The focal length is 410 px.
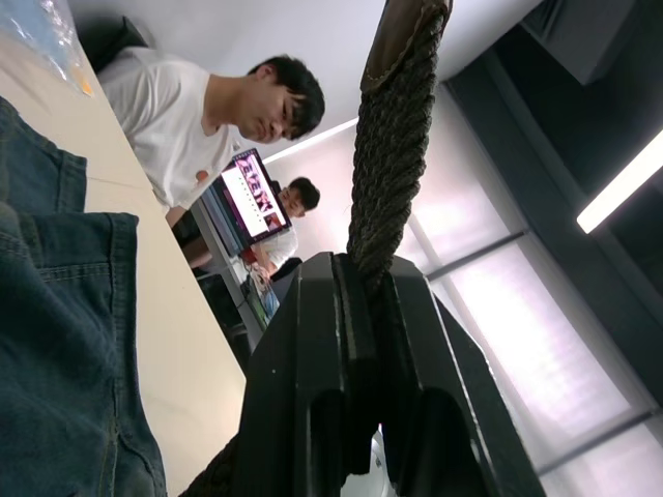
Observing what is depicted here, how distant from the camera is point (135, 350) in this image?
35.3cm

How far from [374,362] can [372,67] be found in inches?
2.42

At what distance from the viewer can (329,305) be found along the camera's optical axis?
68 millimetres

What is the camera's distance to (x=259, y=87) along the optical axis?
115.8 cm

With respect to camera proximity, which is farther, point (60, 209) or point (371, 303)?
point (60, 209)

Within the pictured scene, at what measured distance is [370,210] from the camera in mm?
79

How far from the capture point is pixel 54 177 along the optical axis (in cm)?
40.3

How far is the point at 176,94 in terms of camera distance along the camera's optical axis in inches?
41.74

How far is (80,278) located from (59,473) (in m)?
0.147

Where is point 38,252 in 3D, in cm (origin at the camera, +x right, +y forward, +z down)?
(-20.3, 28.9, 0.4)

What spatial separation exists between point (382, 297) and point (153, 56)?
1.172 metres

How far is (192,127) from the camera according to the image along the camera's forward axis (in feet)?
3.735

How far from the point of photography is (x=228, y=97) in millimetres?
1169

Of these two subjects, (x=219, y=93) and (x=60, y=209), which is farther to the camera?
(x=219, y=93)

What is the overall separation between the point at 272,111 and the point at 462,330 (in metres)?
1.183

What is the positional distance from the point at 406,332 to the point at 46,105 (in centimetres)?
55.7

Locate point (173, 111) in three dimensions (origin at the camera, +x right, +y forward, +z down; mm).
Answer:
(-397, 1068, -355)

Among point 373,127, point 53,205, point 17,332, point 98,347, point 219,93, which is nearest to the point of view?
point 373,127

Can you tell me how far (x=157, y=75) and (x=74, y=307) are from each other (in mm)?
897

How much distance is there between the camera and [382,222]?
0.074m

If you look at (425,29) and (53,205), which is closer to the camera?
(425,29)

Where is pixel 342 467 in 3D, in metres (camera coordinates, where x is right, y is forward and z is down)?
(0.003, 0.061, 0.033)

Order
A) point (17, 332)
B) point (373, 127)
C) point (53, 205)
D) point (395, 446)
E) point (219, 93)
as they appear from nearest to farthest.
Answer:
point (395, 446) → point (373, 127) → point (17, 332) → point (53, 205) → point (219, 93)
